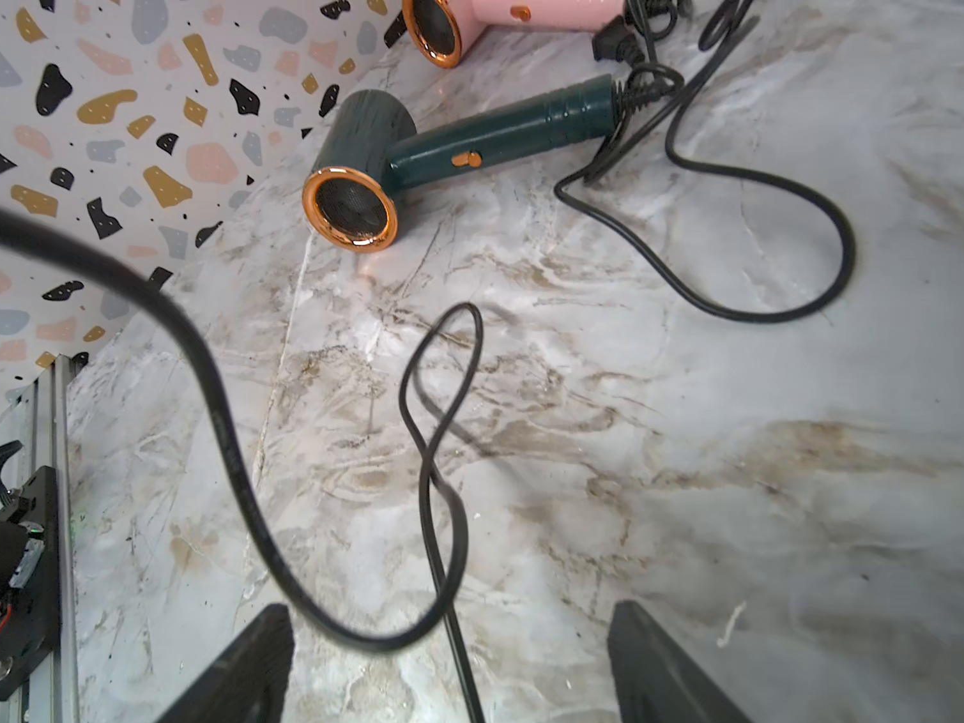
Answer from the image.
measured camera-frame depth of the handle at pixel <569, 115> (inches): 11.1
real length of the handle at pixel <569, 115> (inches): 6.4
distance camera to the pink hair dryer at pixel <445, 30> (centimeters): 44.2
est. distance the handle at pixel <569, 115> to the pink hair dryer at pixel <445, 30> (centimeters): 25.1
